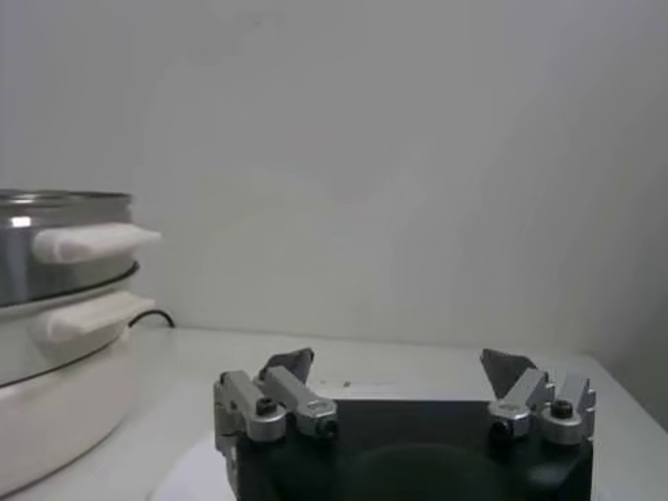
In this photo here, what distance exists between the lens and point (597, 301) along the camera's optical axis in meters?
0.599

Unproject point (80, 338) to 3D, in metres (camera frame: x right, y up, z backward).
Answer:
(-0.200, -0.070, -0.374)

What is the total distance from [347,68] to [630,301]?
0.517 m

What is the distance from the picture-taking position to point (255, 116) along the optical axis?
0.664 meters

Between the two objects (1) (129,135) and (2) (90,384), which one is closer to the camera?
(2) (90,384)

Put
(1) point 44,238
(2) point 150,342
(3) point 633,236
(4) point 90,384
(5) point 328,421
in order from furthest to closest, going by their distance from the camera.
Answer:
(2) point 150,342, (3) point 633,236, (4) point 90,384, (1) point 44,238, (5) point 328,421

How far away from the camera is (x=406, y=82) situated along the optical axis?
60.9cm

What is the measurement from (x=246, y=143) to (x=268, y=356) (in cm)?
30.8

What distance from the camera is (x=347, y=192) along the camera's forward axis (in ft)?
2.134

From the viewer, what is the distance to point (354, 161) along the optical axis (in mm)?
641

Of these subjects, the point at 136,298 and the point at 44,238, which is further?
the point at 136,298

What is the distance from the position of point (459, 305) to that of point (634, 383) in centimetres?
28.0

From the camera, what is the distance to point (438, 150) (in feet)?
2.012

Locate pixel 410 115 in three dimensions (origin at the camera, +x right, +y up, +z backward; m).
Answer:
(0.107, 0.189, -0.615)

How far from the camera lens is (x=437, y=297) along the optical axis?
64.5 centimetres

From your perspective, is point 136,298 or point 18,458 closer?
point 18,458

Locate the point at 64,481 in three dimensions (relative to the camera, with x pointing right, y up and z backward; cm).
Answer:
(-21.5, -18.5, -37.8)

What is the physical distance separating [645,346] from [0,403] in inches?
28.62

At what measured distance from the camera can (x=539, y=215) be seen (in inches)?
23.53

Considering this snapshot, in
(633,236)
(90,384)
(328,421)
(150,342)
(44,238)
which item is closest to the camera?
(328,421)

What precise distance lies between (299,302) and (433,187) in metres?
0.265

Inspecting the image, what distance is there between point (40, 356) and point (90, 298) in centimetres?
5.2

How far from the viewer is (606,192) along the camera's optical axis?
57.5cm
